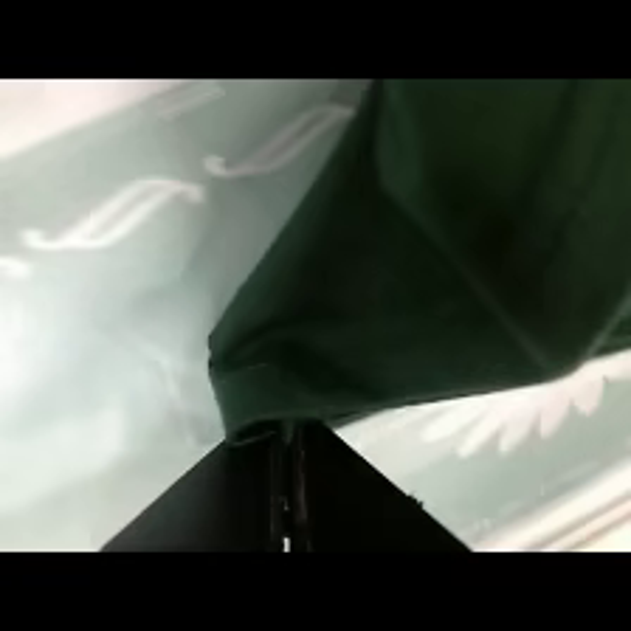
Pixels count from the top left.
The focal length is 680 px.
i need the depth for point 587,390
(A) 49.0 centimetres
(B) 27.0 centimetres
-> (B) 27.0 centimetres
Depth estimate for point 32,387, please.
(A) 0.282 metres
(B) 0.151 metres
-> (B) 0.151 metres
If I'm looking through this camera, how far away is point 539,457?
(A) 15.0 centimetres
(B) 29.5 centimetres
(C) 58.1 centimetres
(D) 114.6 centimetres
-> (B) 29.5 centimetres
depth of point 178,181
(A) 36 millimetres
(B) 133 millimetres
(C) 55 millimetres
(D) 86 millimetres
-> (B) 133 millimetres
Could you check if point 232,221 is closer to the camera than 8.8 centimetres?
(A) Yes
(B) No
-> (B) No
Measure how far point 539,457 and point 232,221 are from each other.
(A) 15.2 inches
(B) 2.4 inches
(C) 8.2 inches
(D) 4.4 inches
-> (C) 8.2 inches
